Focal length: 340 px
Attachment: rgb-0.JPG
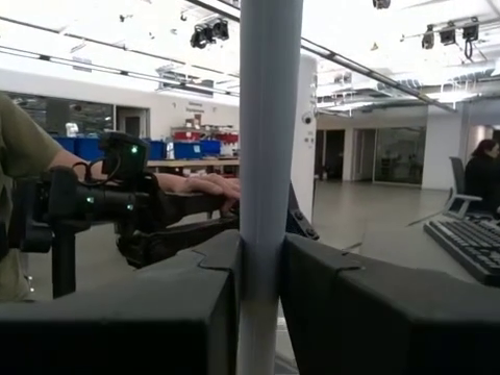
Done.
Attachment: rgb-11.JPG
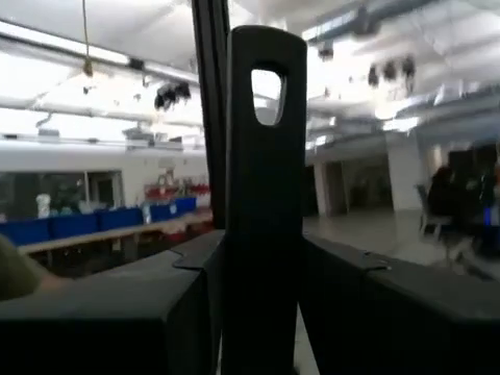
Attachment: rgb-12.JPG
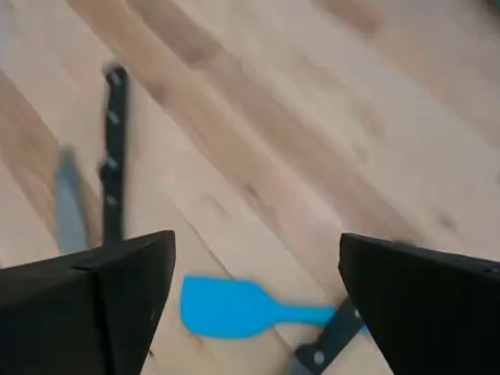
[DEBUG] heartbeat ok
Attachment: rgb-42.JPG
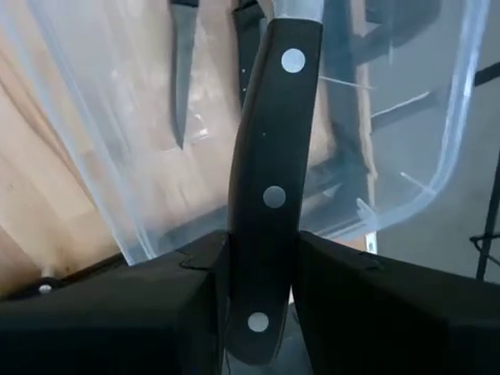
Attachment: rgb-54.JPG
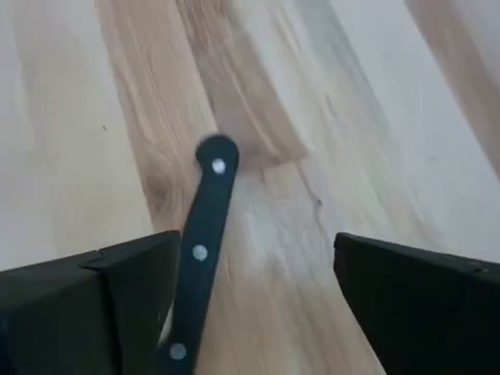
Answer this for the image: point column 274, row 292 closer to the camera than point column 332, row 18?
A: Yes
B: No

A: Yes

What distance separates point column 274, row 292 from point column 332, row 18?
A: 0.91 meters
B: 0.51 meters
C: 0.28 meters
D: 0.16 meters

D: 0.16 meters

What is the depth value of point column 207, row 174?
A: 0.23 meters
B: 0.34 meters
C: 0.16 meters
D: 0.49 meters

C: 0.16 meters

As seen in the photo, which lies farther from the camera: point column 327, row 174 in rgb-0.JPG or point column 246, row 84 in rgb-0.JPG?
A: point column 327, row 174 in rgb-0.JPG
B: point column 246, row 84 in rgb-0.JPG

A: point column 327, row 174 in rgb-0.JPG

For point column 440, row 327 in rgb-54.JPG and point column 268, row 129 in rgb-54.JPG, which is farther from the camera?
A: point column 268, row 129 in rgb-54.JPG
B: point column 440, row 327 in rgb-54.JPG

A: point column 268, row 129 in rgb-54.JPG

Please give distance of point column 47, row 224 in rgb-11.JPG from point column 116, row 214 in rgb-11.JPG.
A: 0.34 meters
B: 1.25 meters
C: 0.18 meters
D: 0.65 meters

D: 0.65 meters

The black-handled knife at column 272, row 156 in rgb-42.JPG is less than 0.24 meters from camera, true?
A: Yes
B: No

A: Yes

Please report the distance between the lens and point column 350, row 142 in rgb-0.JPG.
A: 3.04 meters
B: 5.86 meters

B: 5.86 meters

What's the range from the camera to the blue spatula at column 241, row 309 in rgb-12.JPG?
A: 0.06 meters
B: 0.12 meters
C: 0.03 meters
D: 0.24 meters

D: 0.24 meters

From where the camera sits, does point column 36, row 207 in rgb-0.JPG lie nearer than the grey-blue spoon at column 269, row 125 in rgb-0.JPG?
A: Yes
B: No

B: No

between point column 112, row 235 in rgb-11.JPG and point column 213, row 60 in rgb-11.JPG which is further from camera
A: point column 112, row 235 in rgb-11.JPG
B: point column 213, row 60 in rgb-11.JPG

A: point column 112, row 235 in rgb-11.JPG

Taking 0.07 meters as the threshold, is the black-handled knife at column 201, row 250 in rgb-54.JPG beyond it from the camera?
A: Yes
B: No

A: Yes

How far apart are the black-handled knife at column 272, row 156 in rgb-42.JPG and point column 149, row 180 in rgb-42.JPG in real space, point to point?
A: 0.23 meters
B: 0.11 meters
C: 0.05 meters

A: 0.23 meters

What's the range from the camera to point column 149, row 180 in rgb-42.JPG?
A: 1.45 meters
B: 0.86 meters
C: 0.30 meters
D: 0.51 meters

C: 0.30 meters

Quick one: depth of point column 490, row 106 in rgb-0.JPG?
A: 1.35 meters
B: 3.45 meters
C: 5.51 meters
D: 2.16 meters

C: 5.51 meters

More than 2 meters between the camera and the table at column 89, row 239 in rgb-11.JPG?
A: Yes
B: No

A: Yes

